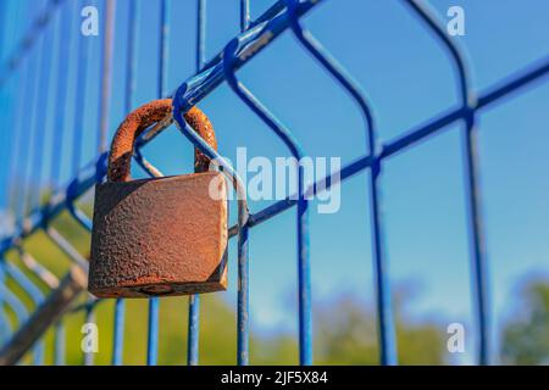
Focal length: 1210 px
From the camera, how far is the rusty padlock?
43.0 centimetres
Compare the spot at pixel [72, 196] with the spot at pixel [204, 209]: which one is closer to the camera?
the spot at pixel [204, 209]
depth from camera for the padlock shackle
48.1 centimetres
Tell me the distance from the viewpoint to the spot at pixel [199, 121].
46.3 centimetres
What is the depth value of the spot at pixel [218, 237]?
42.2 centimetres
How far is the spot at pixel [72, 196] from the padlock shackle at [145, 122]?
16.4 centimetres
